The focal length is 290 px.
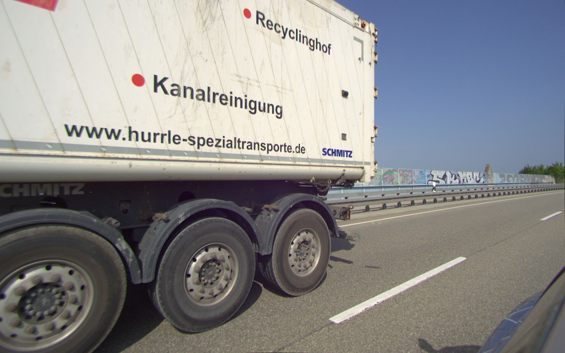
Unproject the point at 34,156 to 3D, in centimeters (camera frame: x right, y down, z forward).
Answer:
(-190, -12, 228)

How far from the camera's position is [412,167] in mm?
20576

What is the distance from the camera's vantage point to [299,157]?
12.7 ft

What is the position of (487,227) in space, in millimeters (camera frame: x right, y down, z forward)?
(5971, 1506, 8363)

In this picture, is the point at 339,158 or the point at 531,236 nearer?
the point at 339,158

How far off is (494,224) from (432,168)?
14741mm

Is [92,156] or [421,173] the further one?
[421,173]

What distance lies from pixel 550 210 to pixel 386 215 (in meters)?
8.31

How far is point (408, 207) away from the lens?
1323 cm

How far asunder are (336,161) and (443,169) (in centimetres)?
2336

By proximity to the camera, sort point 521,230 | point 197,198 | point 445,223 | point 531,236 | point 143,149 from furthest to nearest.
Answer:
point 445,223, point 521,230, point 531,236, point 197,198, point 143,149

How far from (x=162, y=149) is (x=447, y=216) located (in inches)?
441

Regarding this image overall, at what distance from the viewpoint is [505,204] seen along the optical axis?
15672mm

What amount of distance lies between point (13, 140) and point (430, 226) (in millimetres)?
9252

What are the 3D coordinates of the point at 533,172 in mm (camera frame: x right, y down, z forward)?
(34939, -38, 40143)

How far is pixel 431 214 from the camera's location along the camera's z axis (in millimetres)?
11565

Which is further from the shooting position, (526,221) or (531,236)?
(526,221)

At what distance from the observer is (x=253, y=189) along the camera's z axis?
357 centimetres

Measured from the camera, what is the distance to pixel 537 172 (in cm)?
4924

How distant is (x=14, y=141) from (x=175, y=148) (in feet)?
4.27

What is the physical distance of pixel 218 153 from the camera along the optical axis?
318cm

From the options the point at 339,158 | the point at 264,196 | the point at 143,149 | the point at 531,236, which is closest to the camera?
the point at 143,149

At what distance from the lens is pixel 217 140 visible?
10.8ft
